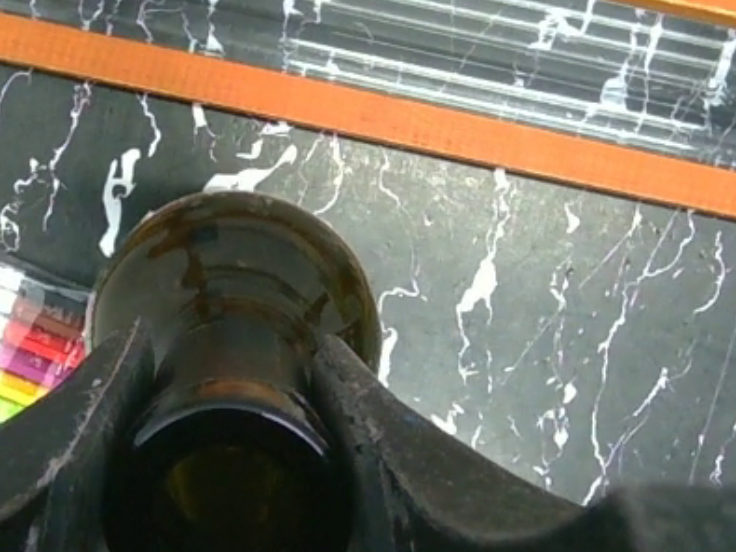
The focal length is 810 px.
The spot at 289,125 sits 37.3 cm from the camera.
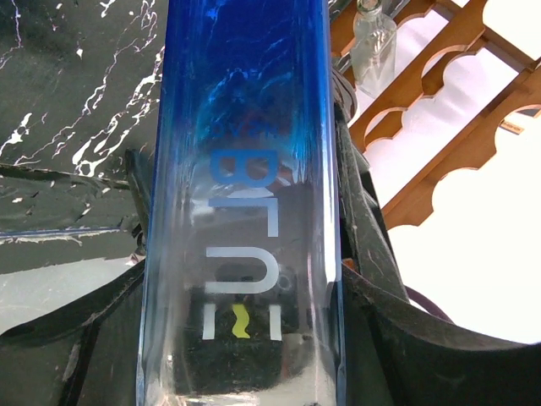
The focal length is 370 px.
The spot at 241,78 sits 11.9 cm from the camera.
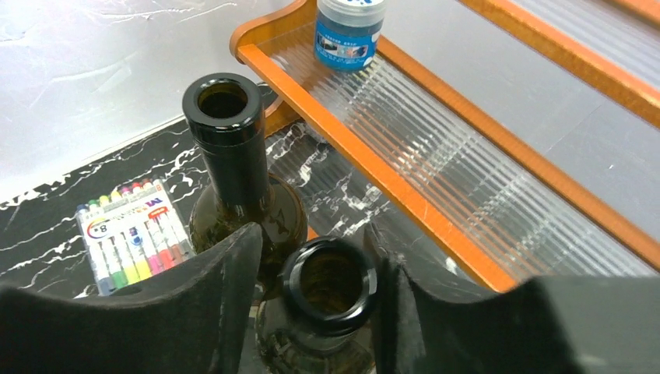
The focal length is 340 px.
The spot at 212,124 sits 11.8 cm from the camera.
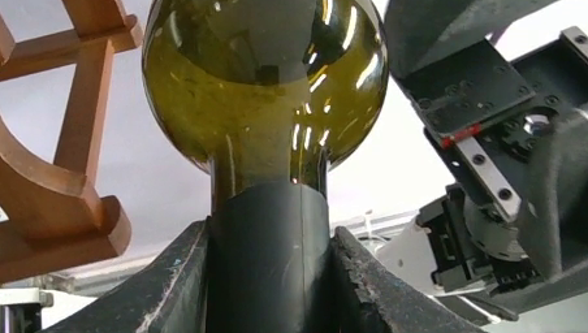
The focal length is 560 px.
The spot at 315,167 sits 13.7 cm from the camera.
